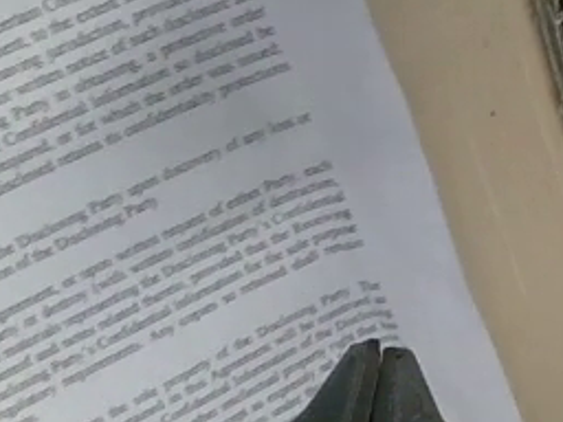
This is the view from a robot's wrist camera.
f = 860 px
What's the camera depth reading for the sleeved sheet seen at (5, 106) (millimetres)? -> 196
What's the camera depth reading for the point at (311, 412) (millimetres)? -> 109
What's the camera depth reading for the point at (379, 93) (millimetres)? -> 212
